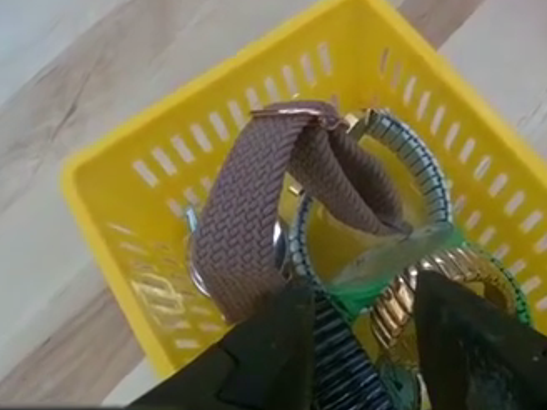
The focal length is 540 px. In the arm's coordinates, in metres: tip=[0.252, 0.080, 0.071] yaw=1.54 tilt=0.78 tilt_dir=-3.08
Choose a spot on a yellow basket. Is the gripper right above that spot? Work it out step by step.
Yellow basket: pixel (347, 52)
Where the gripper would land: (371, 321)
Gap right in the image ≈ -0.004 m
Gap up in the image ≈ 0.094 m
Image right, in the arm's axes = (cos(yaw), sin(yaw)) = (cos(1.54), sin(1.54)) = (0.031, 1.000)
Image up, in the arm's axes = (-sin(yaw), cos(yaw)) = (-1.000, 0.031)
Move = gap right × image right + gap up × image up = -0.004 × (0.031, 1.000) + 0.094 × (-1.000, 0.031) = (-0.094, -0.001) m
New position = tip + move = (0.252, 0.080) + (-0.094, -0.001) = (0.158, 0.079) m
Length of the move = √((-0.094)² + (-0.001)²) = 0.094 m
Lined up (within 0.02 m)? 0.094 ≥ 0.02, so no
